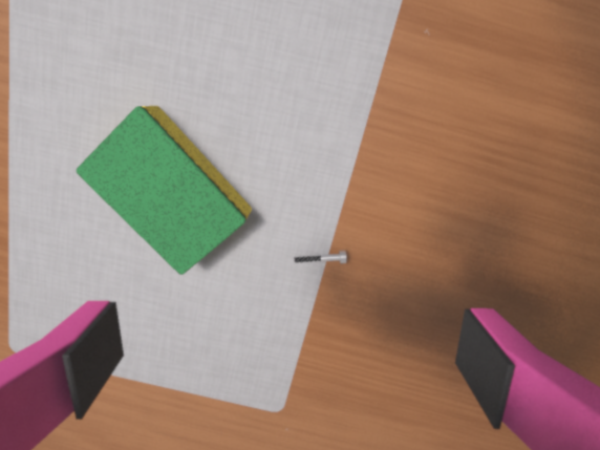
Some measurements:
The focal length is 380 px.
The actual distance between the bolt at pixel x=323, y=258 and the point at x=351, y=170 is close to eight centimetres.
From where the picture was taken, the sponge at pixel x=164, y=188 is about twenty-eight centimetres away.
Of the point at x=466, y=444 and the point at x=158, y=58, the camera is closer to the point at x=158, y=58.
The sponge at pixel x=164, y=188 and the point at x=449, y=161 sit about twenty-two centimetres from each other.
